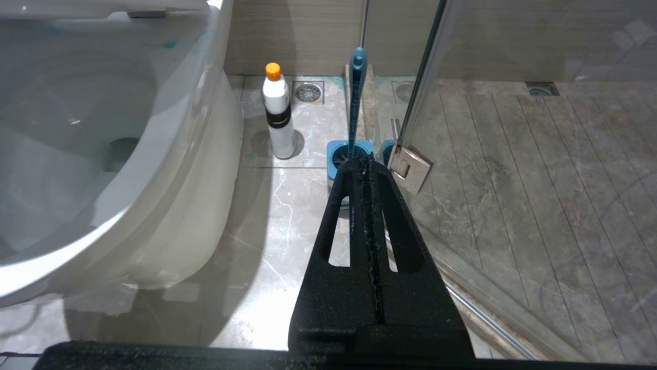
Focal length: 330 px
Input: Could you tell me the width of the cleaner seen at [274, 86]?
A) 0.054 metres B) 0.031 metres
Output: A) 0.054 metres
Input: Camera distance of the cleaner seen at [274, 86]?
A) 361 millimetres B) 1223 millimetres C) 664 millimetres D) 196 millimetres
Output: C) 664 millimetres
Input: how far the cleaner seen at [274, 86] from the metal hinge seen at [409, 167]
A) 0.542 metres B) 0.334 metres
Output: B) 0.334 metres
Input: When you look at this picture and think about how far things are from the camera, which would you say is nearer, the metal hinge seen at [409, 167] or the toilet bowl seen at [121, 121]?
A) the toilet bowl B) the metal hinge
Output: B) the metal hinge
